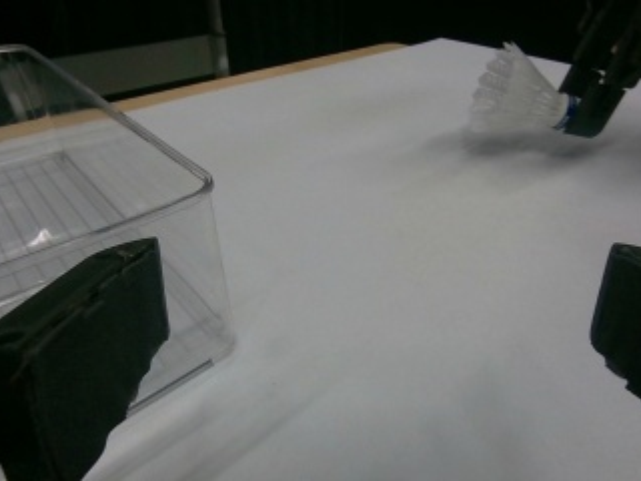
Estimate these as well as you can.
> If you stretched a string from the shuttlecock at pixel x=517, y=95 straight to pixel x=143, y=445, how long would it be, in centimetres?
~30.9 cm
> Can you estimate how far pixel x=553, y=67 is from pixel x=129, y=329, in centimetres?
~60.8 cm
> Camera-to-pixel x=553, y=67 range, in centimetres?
~53.3 cm
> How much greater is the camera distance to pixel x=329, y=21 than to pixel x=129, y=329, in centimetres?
~156.3 cm
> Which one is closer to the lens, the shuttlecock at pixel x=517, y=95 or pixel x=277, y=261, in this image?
pixel x=277, y=261
